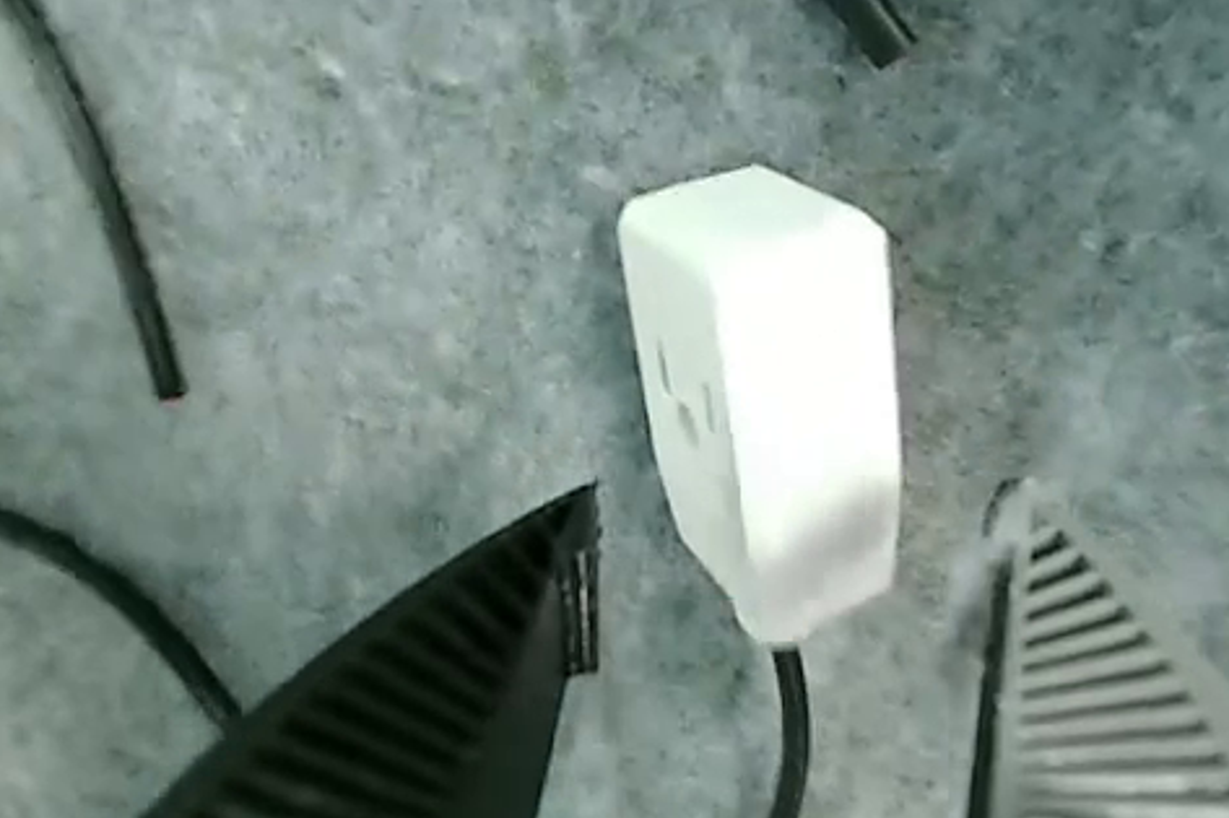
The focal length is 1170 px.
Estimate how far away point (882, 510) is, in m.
0.131
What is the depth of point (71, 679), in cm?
18.5
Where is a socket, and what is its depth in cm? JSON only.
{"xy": [757, 377], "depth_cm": 11.8}
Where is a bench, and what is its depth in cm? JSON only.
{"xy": [1178, 247], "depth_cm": 14.2}
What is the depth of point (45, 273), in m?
0.164
